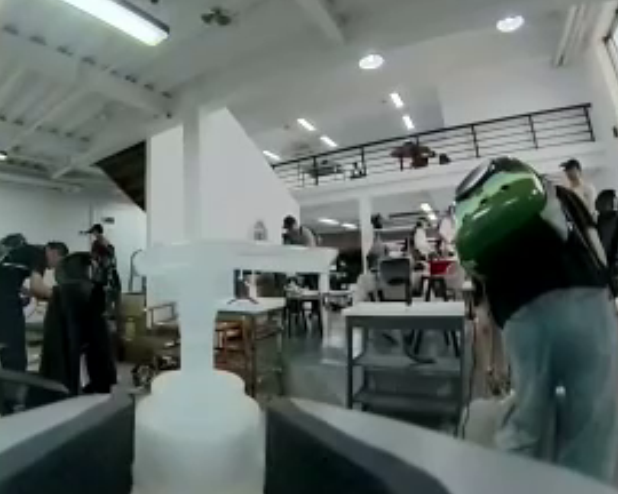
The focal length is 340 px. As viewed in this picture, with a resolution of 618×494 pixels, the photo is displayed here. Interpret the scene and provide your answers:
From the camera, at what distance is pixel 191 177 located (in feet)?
9.984

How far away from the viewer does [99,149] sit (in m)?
3.664

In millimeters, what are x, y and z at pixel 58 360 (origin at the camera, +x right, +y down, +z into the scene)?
(-988, 491, 1129)

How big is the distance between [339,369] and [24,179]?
15.511 ft

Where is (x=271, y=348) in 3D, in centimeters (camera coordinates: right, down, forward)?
(-28.0, 82.4, 276.1)

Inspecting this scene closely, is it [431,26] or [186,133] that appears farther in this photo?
[186,133]

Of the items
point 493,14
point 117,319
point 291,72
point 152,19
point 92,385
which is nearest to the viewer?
point 92,385

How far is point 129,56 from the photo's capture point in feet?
7.992

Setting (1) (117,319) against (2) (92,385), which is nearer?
(2) (92,385)

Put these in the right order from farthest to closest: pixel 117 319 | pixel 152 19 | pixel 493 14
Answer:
pixel 117 319 → pixel 493 14 → pixel 152 19

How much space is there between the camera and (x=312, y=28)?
8.401 feet

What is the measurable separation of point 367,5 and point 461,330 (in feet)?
7.542

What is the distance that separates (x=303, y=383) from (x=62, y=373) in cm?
186.7

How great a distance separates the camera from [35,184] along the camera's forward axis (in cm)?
394.5

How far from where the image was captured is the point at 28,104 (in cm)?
272.1

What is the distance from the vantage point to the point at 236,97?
9.792 feet

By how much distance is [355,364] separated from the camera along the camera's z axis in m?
2.277

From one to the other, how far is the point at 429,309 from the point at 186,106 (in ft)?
9.028

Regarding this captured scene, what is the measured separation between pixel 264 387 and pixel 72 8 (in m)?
3.218

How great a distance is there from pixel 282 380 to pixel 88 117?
3.590 meters

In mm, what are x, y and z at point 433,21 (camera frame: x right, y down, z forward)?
(995, -1595, 2317)

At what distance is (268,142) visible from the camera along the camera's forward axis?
581.4 centimetres

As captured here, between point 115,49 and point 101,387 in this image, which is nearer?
point 101,387
